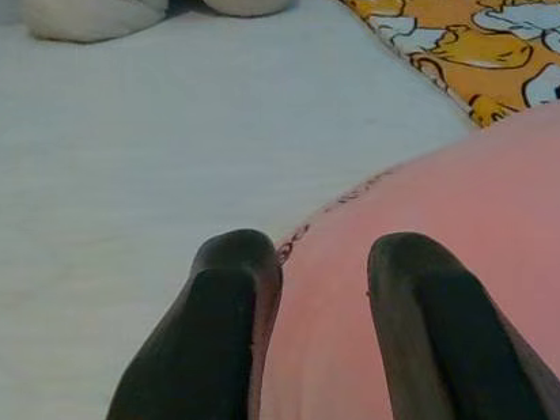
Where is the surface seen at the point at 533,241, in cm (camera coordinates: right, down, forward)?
(10.3, 1.3, 22.5)

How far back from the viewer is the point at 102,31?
887 millimetres

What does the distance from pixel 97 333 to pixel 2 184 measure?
0.841 ft

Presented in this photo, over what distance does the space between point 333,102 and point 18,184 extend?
14.46 inches

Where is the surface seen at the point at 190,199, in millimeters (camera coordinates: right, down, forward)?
(-84, -10, 525)

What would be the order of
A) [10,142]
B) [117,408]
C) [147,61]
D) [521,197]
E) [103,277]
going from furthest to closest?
[147,61] → [10,142] → [103,277] → [521,197] → [117,408]

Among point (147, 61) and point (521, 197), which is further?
point (147, 61)

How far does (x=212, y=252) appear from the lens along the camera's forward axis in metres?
0.09

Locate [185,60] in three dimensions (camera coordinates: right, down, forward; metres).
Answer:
(-0.139, -0.219, 0.809)

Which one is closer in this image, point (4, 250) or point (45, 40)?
point (4, 250)

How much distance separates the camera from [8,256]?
46.3 cm

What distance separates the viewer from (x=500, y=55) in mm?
744

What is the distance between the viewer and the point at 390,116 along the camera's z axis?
0.65 meters

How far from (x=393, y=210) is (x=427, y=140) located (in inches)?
13.78

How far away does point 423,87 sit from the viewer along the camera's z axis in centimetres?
70.0

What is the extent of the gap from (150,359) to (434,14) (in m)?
0.93

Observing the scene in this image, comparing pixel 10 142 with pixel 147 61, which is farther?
pixel 147 61

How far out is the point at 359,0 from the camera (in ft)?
3.12

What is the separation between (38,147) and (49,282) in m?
0.24

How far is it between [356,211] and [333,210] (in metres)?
0.02

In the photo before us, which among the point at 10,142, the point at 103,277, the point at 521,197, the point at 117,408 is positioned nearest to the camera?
the point at 117,408

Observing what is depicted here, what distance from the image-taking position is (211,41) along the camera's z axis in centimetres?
86.5

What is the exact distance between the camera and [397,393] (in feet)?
0.28
